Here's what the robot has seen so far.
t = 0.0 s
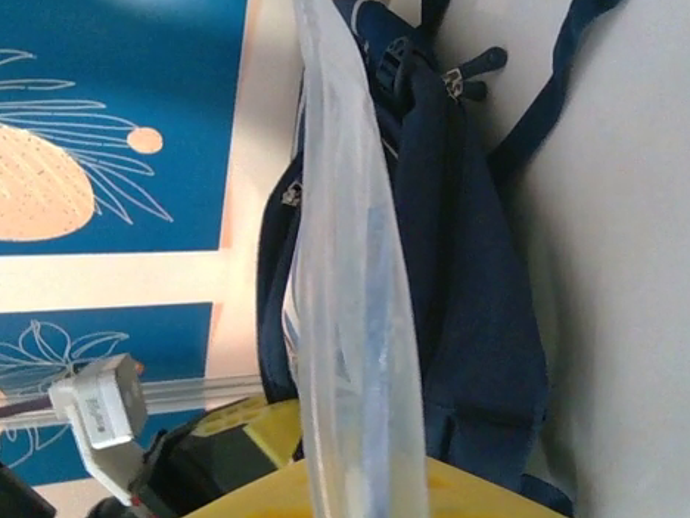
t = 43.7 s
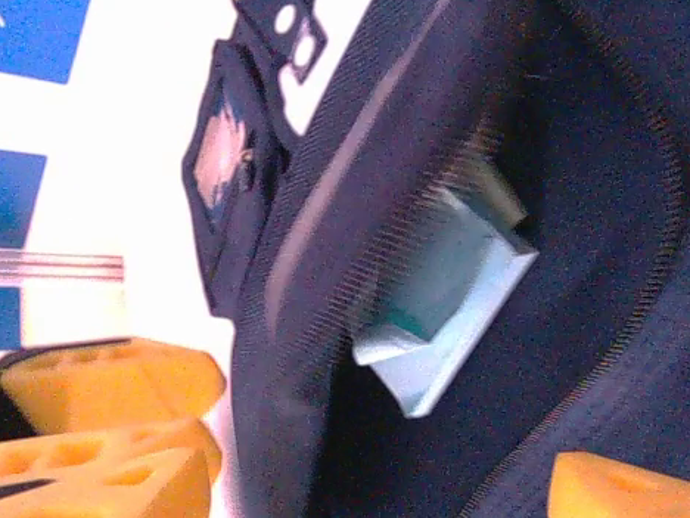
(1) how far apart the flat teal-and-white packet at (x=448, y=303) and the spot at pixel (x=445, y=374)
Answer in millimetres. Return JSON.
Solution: {"estimate_mm": 27}
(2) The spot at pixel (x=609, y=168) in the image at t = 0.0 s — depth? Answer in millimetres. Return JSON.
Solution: {"estimate_mm": 279}
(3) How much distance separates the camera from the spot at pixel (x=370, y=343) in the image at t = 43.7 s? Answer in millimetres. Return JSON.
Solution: {"estimate_mm": 206}
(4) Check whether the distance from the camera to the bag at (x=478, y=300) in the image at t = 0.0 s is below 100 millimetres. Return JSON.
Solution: {"estimate": false}
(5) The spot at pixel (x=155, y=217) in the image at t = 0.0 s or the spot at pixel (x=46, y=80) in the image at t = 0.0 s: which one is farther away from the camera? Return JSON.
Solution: {"estimate": "spot at pixel (x=155, y=217) in the image at t = 0.0 s"}
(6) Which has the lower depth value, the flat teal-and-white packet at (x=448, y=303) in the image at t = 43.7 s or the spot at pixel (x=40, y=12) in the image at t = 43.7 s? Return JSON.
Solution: {"estimate": "flat teal-and-white packet at (x=448, y=303) in the image at t = 43.7 s"}
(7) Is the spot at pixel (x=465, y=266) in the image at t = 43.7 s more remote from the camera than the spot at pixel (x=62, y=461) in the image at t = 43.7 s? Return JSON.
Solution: {"estimate": true}
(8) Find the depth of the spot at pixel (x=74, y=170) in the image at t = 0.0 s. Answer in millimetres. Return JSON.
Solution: {"estimate_mm": 632}
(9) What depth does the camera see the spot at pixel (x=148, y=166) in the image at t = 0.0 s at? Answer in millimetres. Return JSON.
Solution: {"estimate_mm": 648}
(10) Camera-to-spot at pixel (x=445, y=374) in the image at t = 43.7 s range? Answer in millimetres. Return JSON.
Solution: {"estimate_mm": 200}
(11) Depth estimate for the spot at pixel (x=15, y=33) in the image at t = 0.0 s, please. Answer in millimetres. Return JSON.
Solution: {"estimate_mm": 505}
